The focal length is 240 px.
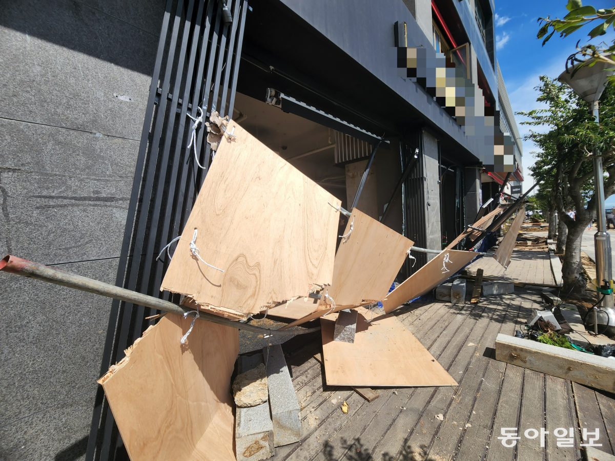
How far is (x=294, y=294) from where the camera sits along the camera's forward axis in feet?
5.27

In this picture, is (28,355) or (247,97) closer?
(28,355)

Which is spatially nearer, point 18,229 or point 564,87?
point 18,229

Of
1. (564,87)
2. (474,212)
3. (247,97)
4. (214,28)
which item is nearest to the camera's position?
(214,28)

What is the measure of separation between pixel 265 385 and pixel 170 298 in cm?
109

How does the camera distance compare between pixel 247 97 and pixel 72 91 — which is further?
pixel 247 97

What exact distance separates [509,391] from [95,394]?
11.8 feet

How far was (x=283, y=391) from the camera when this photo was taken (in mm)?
2041

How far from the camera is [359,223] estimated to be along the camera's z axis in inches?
97.9

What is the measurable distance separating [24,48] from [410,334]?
4.38m

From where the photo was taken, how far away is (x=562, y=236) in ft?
34.9

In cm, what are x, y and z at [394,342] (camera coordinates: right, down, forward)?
(111, 143, 308)

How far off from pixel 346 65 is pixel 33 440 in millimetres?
4779

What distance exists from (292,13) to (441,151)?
568cm

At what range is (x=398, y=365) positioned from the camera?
270 cm

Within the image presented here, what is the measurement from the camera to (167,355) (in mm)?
1439

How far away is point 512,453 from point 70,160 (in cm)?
377

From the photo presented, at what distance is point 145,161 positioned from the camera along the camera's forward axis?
190cm

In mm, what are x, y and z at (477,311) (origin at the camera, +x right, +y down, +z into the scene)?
(3134, 1485, 4453)

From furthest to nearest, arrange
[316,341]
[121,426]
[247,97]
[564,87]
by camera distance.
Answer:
1. [564,87]
2. [247,97]
3. [316,341]
4. [121,426]

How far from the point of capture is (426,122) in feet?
17.6

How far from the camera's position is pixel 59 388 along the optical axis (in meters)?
1.61

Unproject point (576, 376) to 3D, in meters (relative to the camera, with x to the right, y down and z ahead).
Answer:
(2.69, 1.46, 2.42)
